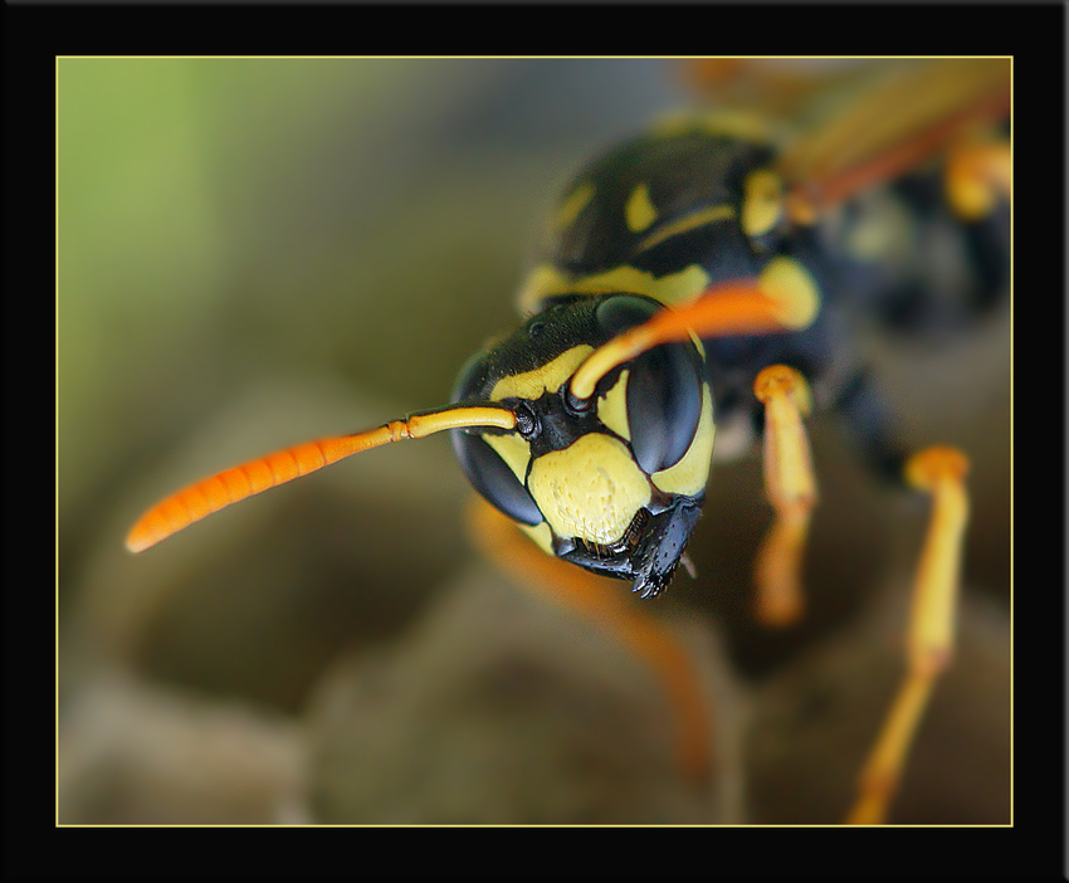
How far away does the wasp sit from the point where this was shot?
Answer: Roughly 0.7in from the viewpoint.
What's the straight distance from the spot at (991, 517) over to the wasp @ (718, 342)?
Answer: It comes to 0.2in.
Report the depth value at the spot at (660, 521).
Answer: I'd say 0.7in.
